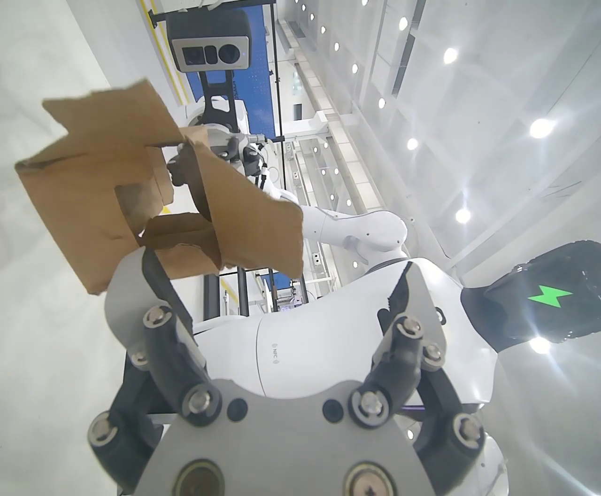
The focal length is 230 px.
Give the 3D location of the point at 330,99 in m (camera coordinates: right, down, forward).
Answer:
(1.266, -4.478, 6.439)

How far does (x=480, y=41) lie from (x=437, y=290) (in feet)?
15.34

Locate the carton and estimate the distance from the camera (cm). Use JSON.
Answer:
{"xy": [89, 188], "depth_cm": 10.2}

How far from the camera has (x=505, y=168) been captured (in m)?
3.12

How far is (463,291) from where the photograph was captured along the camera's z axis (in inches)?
17.14

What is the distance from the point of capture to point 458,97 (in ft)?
11.30

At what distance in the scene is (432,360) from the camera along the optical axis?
76mm

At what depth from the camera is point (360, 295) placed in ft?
1.45

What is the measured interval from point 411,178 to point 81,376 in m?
5.55

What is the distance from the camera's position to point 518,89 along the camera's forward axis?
2656mm

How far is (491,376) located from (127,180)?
0.57 m

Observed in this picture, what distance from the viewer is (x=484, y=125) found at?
3.22m

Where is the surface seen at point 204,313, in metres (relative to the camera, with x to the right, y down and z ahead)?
(-0.853, 0.641, 2.319)

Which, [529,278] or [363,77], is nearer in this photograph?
[529,278]

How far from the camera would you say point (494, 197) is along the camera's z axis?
3.36 metres

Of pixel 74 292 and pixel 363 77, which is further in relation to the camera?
pixel 363 77

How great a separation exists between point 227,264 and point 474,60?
4.96m

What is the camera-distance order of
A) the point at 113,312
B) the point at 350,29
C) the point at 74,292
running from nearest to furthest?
1. the point at 113,312
2. the point at 74,292
3. the point at 350,29
